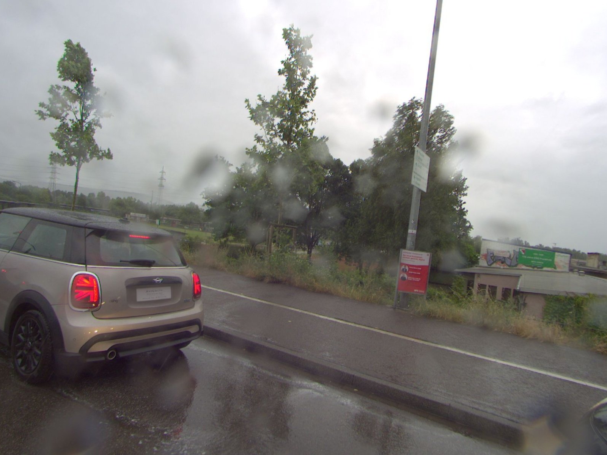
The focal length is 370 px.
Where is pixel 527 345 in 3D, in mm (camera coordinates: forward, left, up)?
(6188, -3719, -1883)

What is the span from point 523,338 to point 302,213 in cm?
3522

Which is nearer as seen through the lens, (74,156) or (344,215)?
(74,156)

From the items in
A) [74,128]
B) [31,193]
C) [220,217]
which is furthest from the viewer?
[220,217]

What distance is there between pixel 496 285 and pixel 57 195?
35098 mm

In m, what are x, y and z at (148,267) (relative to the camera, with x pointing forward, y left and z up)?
(3.57, 1.49, -0.37)

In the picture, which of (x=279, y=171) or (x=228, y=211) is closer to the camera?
(x=279, y=171)

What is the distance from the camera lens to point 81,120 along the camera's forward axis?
57.3ft

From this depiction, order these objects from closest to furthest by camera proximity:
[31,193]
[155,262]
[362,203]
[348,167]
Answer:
1. [155,262]
2. [31,193]
3. [362,203]
4. [348,167]

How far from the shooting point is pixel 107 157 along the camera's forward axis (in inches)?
659

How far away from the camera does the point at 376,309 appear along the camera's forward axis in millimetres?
7796

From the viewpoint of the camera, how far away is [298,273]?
9364mm

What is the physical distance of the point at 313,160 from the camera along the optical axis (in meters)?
10.5

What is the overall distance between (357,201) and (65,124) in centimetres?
2702

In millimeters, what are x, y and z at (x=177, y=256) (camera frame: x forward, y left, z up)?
(3940, 1330, -300)

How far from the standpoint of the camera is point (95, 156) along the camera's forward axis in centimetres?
1696

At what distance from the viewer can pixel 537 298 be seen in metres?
16.6

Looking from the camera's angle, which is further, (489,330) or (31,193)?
(31,193)

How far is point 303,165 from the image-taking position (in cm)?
1015

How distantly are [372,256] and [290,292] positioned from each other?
27242mm

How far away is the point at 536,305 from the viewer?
16.6m

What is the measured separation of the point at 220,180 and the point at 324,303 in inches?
1471

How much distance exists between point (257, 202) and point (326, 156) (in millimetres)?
32177
